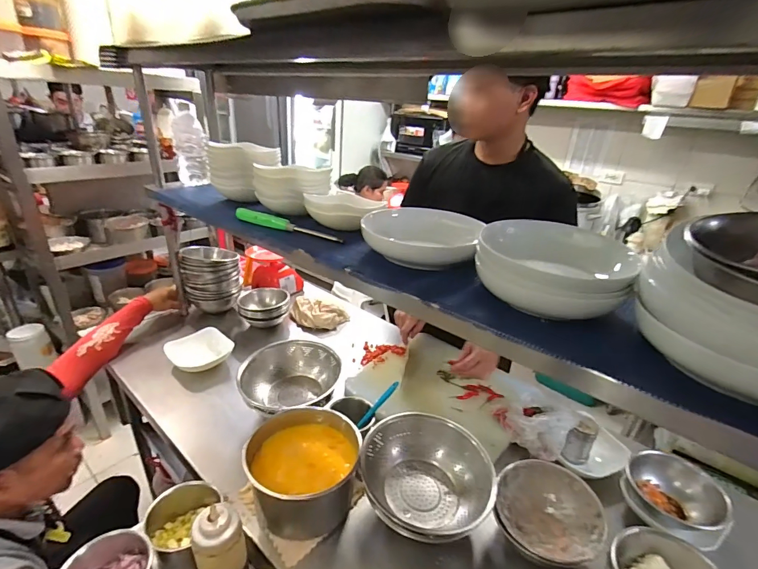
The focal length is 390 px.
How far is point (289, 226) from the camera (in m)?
0.775
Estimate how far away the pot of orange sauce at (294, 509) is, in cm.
69.8
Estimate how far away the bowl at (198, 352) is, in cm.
106.2
